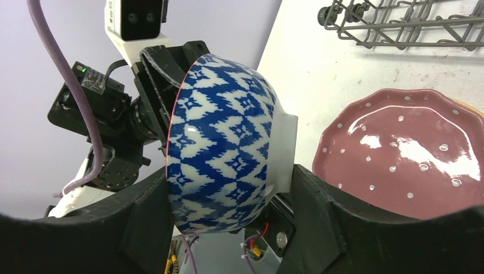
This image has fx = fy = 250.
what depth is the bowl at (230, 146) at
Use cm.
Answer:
Roughly 11.3 cm.
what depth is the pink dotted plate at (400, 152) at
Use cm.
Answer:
Roughly 29.3 cm.
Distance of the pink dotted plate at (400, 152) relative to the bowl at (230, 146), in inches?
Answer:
~10.5 in
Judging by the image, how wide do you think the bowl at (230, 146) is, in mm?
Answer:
Maybe 65 mm.
